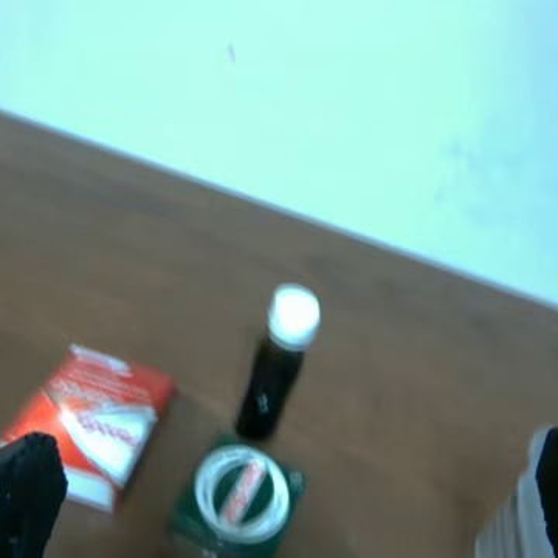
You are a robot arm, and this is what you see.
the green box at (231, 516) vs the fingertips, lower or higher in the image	lower
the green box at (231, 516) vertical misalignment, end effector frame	0.17 m down
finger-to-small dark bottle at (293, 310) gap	0.21 m
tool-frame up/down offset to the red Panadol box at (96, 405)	0.13 m down
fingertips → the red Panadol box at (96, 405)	0.25 m
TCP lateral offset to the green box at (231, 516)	0.03 m left
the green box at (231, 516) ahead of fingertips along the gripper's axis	0.12 m
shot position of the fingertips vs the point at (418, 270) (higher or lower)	lower
